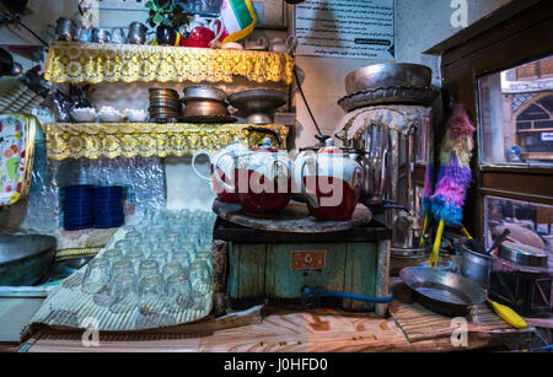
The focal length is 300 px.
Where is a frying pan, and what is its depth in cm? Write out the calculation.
Pixel: (443, 290)
Opposite edges: (400, 275), (482, 302)
Span in pixels = √((482 - 400)² + (302 - 275)²) = 86 px
Real span ≈ 23.1 cm
Distance = focal length × real span / span in pixels = 300 × 23.1 / 86 = 80.6 cm
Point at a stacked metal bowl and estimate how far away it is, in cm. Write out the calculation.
Pixel: (388, 86)
Opposite edges: (345, 90), (430, 81)
Span in pixels = √((430 - 345)² + (90 - 81)²) = 85 px
Real span ≈ 32.4 cm
Distance = focal length × real span / span in pixels = 300 × 32.4 / 85 = 114.4 cm
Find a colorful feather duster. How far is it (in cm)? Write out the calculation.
Pixel: (452, 174)
Opposite edges: (434, 265), (463, 107)
Span in pixels = √((463 - 434)² + (265 - 107)²) = 161 px
Real span ≈ 64.7 cm
Distance = focal length × real span / span in pixels = 300 × 64.7 / 161 = 120.6 cm
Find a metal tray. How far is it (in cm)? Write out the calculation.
Pixel: (388, 97)
Opposite edges: (338, 101), (438, 92)
Span in pixels = √((438 - 338)² + (101 - 92)²) = 100 px
Real span ≈ 37.9 cm
Distance = focal length × real span / span in pixels = 300 × 37.9 / 100 = 113.7 cm
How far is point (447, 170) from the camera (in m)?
1.248
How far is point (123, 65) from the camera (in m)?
1.449
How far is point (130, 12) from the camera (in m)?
1.688
